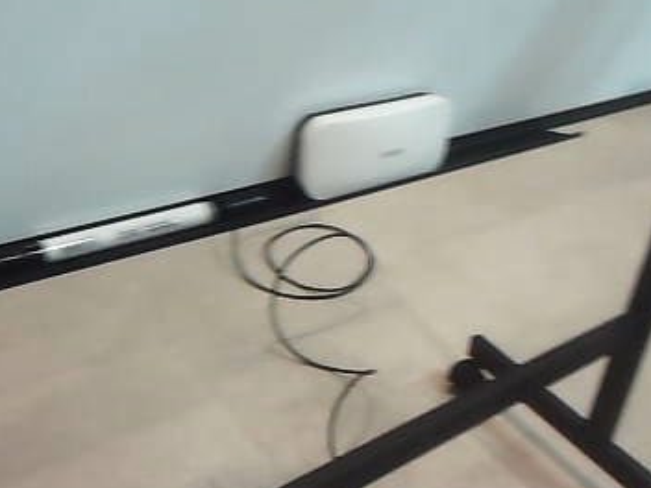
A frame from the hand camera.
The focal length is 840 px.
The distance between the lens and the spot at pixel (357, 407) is 1.383 m.
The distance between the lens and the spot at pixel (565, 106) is 0.754 m.
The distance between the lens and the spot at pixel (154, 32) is 0.485 m.
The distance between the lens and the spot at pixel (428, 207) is 1.953 m.
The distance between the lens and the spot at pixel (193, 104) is 0.524 m.
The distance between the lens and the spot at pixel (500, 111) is 0.703 m.
